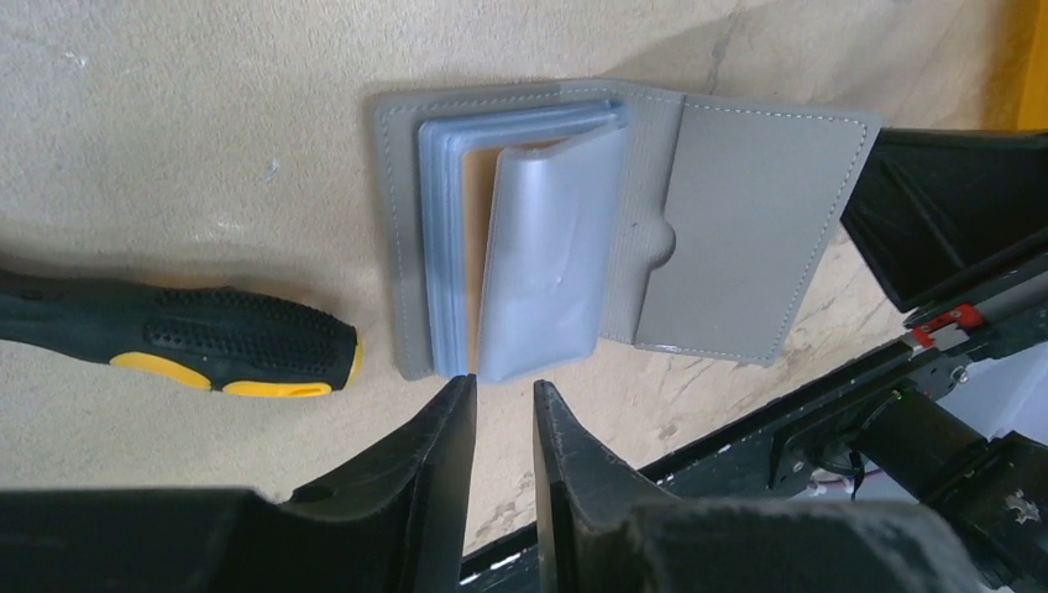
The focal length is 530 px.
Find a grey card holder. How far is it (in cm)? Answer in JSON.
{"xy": [740, 167], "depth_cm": 17.3}
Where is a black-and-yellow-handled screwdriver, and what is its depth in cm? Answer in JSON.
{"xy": [230, 340], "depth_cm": 13.9}
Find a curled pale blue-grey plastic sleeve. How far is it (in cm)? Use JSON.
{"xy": [555, 209], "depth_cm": 16.2}
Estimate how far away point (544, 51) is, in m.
0.159
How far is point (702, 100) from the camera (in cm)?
16.9
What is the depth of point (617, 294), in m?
0.212
